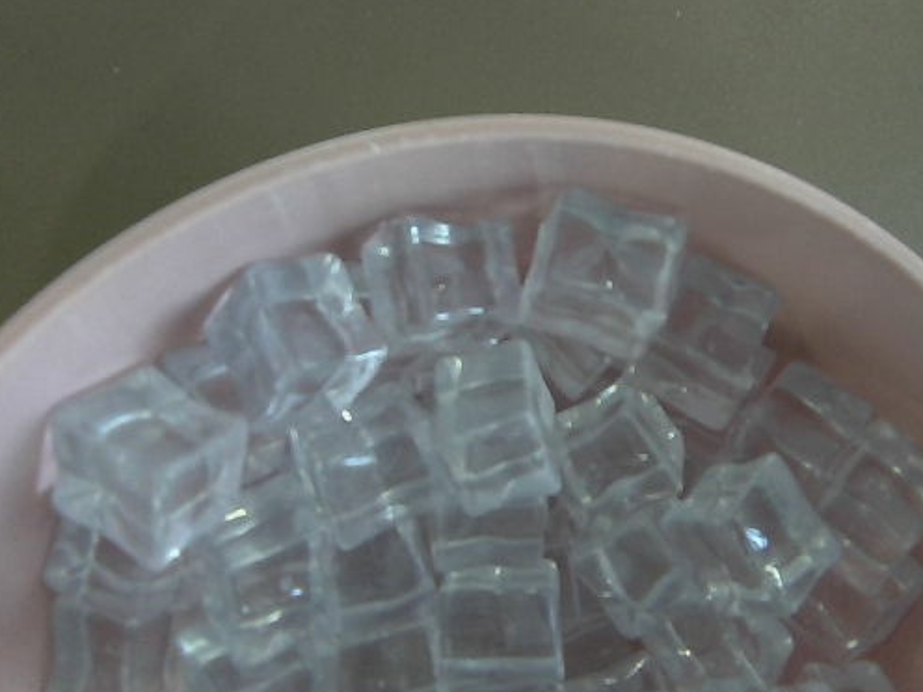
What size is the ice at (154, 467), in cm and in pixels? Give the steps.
Real size ≈ 3.1 cm
Edge pixels: (59, 407), (223, 512)
Size in pixels = sqrt((223 - 59)^2 + (512 - 407)^2) = 195 px
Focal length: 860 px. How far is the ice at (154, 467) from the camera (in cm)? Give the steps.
Distance = focal length * real size / size in pixels = 860 * 3.1 / 195 = 13.7 cm
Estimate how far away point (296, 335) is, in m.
0.151
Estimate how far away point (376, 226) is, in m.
0.149
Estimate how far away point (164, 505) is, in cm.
14.0
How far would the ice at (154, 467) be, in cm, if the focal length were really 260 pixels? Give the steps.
Distance = focal length * real size / size in pixels = 260 * 3.1 / 195 = 4.1 cm
